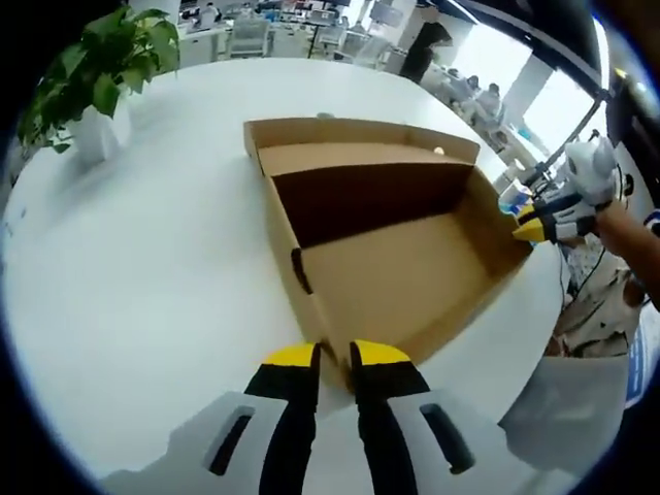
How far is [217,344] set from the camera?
157 millimetres

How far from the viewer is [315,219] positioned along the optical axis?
0.662 ft

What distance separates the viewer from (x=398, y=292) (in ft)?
0.699

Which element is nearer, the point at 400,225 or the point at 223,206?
the point at 223,206

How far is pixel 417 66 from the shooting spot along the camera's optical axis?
2.467 metres

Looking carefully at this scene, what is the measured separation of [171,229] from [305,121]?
218 mm

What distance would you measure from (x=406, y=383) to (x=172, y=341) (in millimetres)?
198

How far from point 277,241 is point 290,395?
4.43 inches

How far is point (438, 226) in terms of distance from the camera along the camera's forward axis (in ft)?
0.926

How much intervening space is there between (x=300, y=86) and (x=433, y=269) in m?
0.540

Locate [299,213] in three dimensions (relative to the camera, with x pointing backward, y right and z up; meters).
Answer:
(-0.188, -0.034, 0.027)

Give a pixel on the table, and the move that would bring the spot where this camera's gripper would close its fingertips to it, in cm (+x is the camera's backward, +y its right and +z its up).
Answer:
[156,259], offset (-4.9, -19.4, 3.5)

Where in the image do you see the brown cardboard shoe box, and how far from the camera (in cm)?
(392, 278), 22.0 cm

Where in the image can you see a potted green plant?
[98, 63]

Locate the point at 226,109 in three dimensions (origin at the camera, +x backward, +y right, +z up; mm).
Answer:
(-332, -225, 272)

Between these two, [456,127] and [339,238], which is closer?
[339,238]

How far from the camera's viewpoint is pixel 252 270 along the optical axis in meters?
0.201

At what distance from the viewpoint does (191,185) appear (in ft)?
0.755

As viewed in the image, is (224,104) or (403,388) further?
(224,104)

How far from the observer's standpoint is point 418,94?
714 mm
